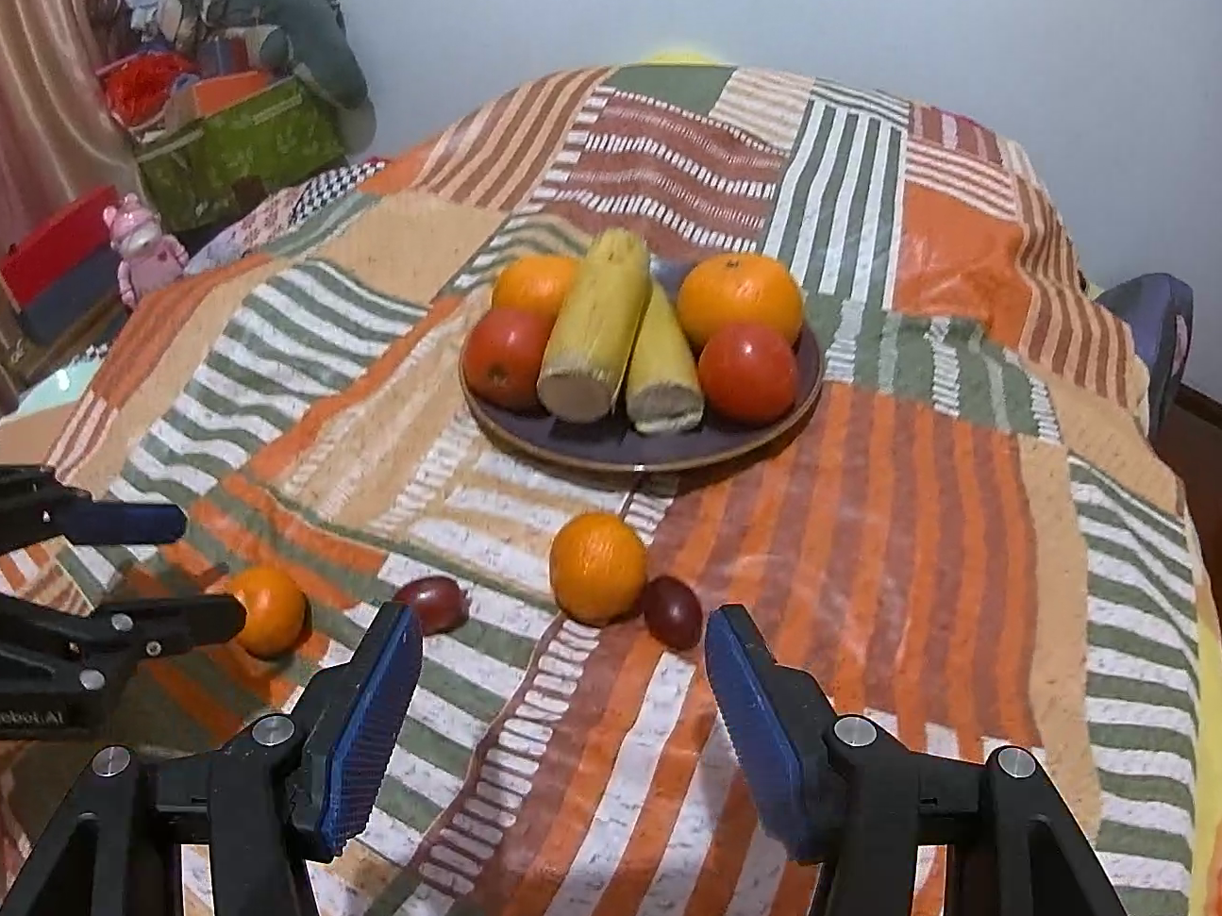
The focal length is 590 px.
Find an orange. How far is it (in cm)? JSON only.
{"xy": [600, 572], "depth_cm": 19.1}
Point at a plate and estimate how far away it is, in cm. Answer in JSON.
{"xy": [611, 443], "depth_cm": 26.4}
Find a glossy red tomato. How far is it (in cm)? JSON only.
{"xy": [746, 367], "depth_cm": 24.0}
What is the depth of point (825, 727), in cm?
7.4
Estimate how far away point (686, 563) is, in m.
0.221
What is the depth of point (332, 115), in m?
1.350
